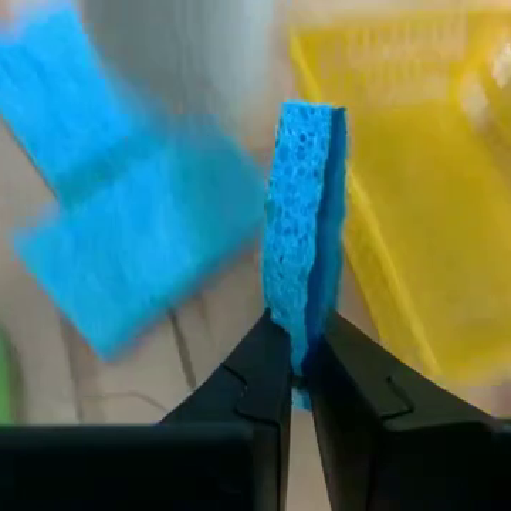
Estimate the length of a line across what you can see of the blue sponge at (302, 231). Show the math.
Real size: about 5.1 cm
Endpoints: (295, 375), (309, 104)
Size in pixels = sqrt((309 - 295)^2 + (375 - 104)^2) = 271 px
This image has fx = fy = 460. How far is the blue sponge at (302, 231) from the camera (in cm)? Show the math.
Depth = focal length * real size / size in pixels = 460 * 5.1 / 271 = 8.7 cm
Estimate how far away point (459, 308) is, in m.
0.199
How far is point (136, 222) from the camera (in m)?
0.195
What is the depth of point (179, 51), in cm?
25.1
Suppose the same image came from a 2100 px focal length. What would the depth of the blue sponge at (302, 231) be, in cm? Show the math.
Depth = focal length * real size / size in pixels = 2100 * 5.1 / 271 = 39.5 cm
